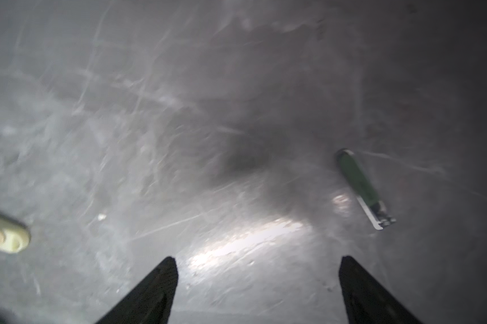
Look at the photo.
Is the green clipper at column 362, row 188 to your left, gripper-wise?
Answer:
no
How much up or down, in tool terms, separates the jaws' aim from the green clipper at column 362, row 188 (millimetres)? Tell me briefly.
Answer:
9 mm up.
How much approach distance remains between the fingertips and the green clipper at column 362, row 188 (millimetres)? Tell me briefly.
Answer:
About 54 mm along the axis.
